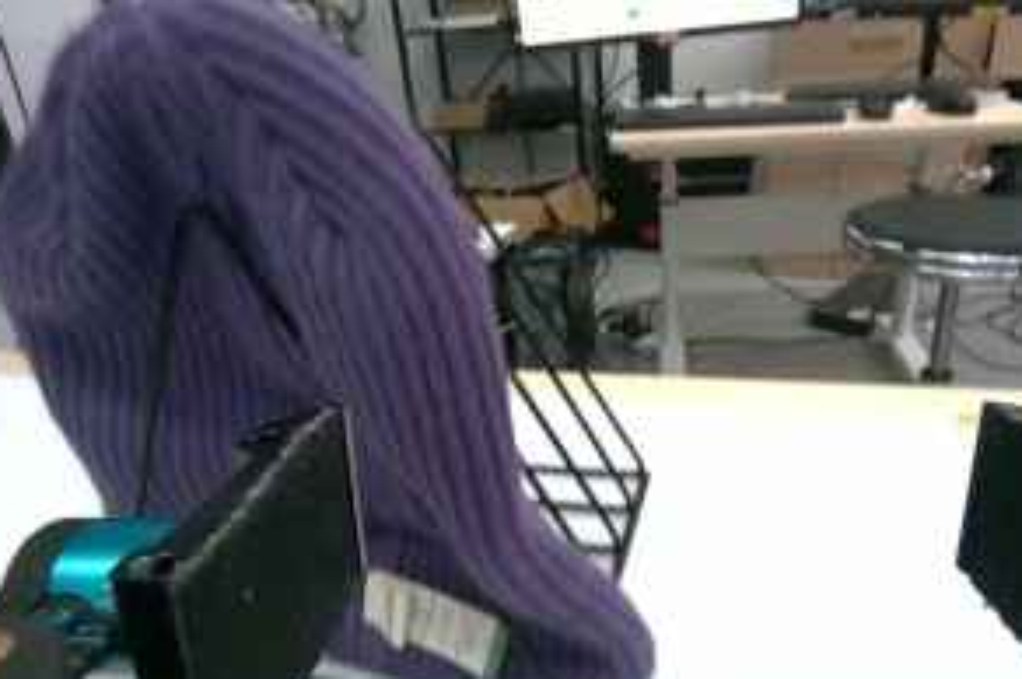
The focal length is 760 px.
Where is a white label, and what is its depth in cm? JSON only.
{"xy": [418, 617], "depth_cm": 27.6}
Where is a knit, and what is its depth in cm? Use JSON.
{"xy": [211, 110], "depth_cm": 17.6}
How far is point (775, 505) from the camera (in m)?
0.37
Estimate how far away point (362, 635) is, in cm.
28.4
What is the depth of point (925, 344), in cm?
200.4
